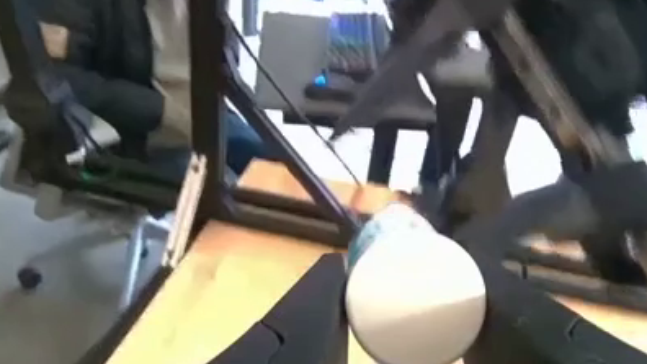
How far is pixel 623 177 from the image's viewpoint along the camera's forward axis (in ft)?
0.567

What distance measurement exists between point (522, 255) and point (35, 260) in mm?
1670

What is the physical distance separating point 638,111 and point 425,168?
918 millimetres

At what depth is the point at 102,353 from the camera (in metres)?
0.588

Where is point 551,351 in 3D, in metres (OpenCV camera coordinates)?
(0.028, 0.021, 0.063)

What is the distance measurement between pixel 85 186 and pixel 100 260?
1.142 meters

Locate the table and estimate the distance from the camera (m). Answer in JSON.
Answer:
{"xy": [218, 307], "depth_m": 0.656}

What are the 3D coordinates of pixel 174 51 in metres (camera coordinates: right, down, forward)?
(-0.367, -0.323, 1.332)

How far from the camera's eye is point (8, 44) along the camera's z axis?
0.672m

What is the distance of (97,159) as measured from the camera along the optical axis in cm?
85.3

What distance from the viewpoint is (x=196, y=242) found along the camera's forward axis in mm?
756

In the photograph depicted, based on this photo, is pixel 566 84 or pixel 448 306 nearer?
pixel 448 306

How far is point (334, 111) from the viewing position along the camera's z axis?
3.328 ft

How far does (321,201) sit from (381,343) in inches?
25.75

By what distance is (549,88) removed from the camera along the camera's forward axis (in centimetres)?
18.6

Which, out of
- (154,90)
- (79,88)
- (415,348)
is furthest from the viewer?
(154,90)

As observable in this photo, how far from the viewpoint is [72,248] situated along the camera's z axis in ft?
6.252

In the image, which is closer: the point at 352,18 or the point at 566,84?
the point at 566,84
